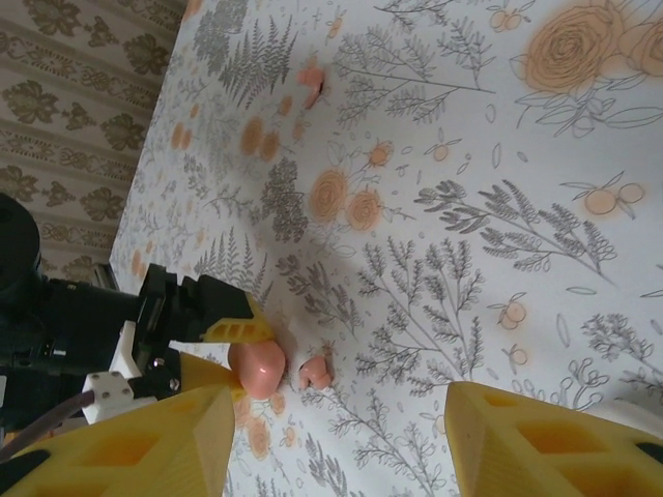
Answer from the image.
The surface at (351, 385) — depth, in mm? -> 257 mm
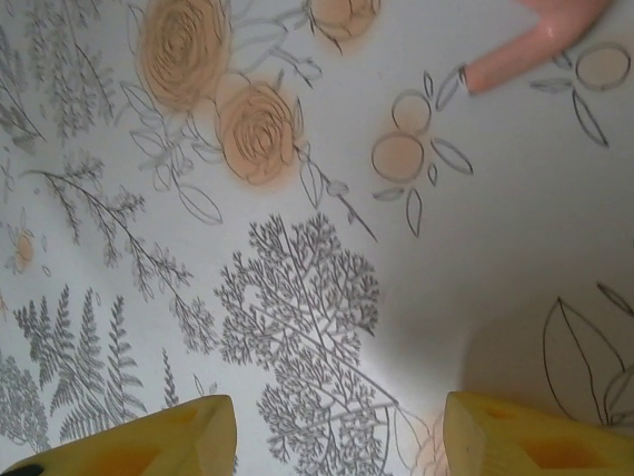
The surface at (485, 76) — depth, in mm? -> 87 mm
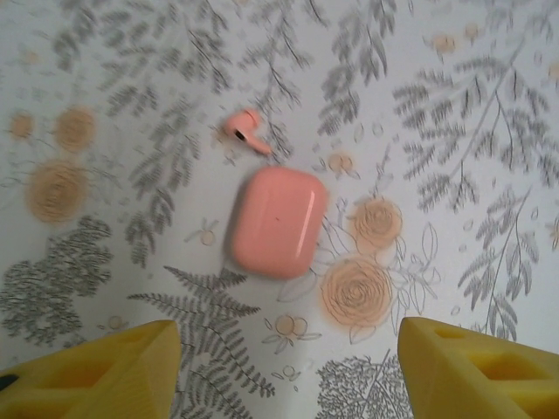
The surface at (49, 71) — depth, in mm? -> 228 mm
